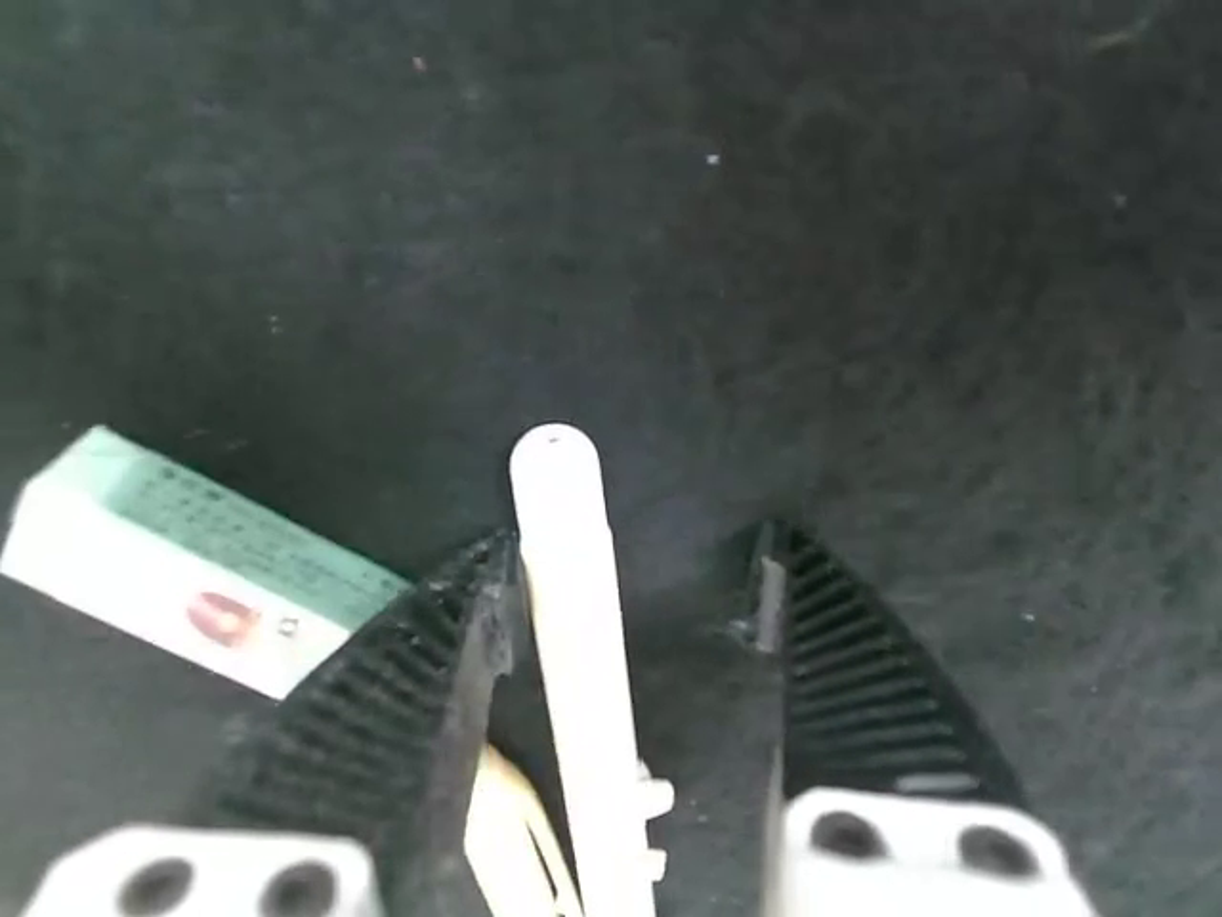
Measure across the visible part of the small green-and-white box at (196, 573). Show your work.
True size ≈ 2.2 cm
Endpoints: (162, 645), (235, 494)
Size in the image = √((235 − 162)² + (645 − 494)²) = 168 px
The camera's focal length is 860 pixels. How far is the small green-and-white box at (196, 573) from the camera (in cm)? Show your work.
Depth = focal length × true size / size in the image = 860 × 2.2 / 168 = 11.3 cm
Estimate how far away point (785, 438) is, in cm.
11.7
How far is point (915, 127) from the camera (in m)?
0.098
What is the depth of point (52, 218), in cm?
10.8
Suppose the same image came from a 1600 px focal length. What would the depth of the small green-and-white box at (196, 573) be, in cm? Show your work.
Depth = focal length × true size / size in the image = 1600 × 2.2 / 168 = 21.0 cm
